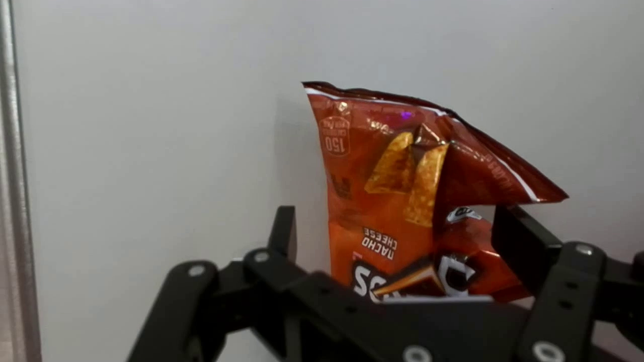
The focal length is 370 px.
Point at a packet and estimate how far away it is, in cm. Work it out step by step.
Pixel: (416, 166)
Edges: (327, 191), (561, 189)
Size in the image = sqrt((561 - 327)^2 + (191 - 189)^2) = 234 px
Real size: about 10.0 cm
Distance = focal length * real size / size in the image = 370 * 10.0 / 234 = 15.8 cm
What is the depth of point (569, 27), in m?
0.209
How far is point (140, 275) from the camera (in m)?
0.225
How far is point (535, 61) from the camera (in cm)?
21.2
